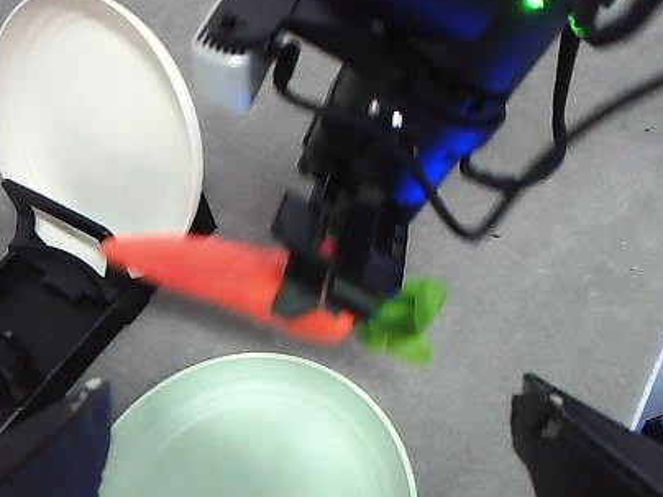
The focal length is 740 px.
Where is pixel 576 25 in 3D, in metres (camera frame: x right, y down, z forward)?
(0.091, -0.083, 0.281)

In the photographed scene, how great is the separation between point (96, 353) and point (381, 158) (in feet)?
0.98

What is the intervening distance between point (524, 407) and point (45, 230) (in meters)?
0.49

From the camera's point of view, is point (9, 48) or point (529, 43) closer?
point (529, 43)

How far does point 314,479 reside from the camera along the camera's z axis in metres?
0.44

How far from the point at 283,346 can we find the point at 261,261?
0.14m

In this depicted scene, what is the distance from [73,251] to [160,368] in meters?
0.12

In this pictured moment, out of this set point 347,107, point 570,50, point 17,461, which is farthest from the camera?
point 570,50

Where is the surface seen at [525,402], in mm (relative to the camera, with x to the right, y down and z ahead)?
(33, 26, 129)

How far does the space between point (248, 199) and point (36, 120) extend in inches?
6.56

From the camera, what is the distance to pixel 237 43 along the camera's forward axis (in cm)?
28.7

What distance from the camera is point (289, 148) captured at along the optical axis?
612 mm

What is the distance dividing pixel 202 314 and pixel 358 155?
25.2 cm

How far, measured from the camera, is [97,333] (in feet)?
1.69

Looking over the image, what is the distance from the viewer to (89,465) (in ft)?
0.38

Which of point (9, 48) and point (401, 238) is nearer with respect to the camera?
point (401, 238)

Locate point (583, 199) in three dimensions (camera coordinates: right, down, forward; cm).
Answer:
(18.2, -3.6, 54.5)

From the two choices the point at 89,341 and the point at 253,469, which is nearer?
the point at 253,469

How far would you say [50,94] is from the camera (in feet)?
1.77

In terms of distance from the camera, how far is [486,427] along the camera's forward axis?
45.6cm

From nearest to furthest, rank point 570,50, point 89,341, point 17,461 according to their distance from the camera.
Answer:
point 17,461, point 570,50, point 89,341

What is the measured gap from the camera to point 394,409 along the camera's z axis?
1.540 feet

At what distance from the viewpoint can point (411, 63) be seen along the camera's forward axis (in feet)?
0.93
